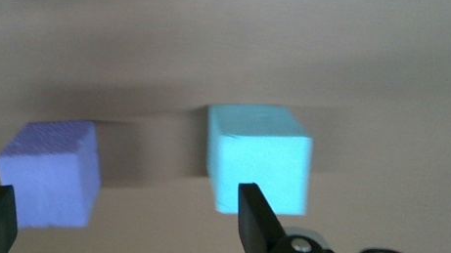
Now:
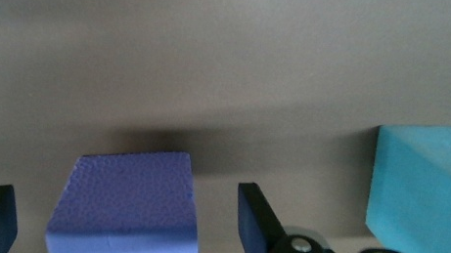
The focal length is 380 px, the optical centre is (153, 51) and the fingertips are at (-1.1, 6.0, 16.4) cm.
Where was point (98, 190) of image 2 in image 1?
[29, 137]
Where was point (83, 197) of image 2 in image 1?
[20, 140]
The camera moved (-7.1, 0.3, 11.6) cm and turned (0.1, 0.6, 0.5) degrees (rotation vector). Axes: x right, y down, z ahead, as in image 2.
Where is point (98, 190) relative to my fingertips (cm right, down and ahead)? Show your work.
Match in image 1: (29, 137)
Lens distortion: small
Without the rotation = (29, 137) rotated by (-0.1, -0.6, -0.5) degrees = (25, 139)
Parallax in x = 25 - 98 = -73 px
Pixels from centre = 25 - 153 = -128 px
Depth = (focal length × move right - pixels from centre × move ahead) / parallax = (380 × (-7.1) - (-128) × 11.6) / (-73) = (-2698 - (-1484.8)) / (-73) = -1213.2 / (-73) = 16.6 cm
Right of the camera = (x - centre x) × depth / focal length = (98 - 153) × 16.6 / 380 = -2.4 cm
Down from the camera = (y - centre y) × depth / focal length = (190 - 51) × 16.6 / 380 = 6.1 cm
From the fingertips = (right, down, depth) - fingertips = (-2.4, 6.1, 16.6) - (-1.1, 6.0, 16.4) = (-1.3, 0.1, 0.2) cm
Is that point where the fingertips would close? yes
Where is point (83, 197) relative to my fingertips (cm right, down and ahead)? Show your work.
Match in image 1: (20, 140)
Lens distortion: small
Without the rotation = (20, 140) rotated by (-0.1, -0.6, -0.5) degrees = (16, 142)
Parallax in x = 16 - 83 = -67 px
Pixels from centre = 16 - 153 = -137 px
Depth = (focal length × move right - pixels from centre × move ahead) / parallax = (380 × (-7.1) - (-137) × 11.6) / (-67) = (-2698 - (-1589.2)) / (-67) = -1108.8 / (-67) = 16.5 cm
Right of the camera = (x - centre x) × depth / focal length = (83 - 153) × 16.5 / 380 = -3.0 cm
Down from the camera = (y - centre y) × depth / focal length = (197 - 51) × 16.5 / 380 = 6.3 cm
From the fingertips = (right, down, depth) - fingertips = (-3.0, 6.3, 16.5) - (-1.1, 6.0, 16.4) = (-1.9, 0.3, 0.1) cm
Is that point where the fingertips would close? yes
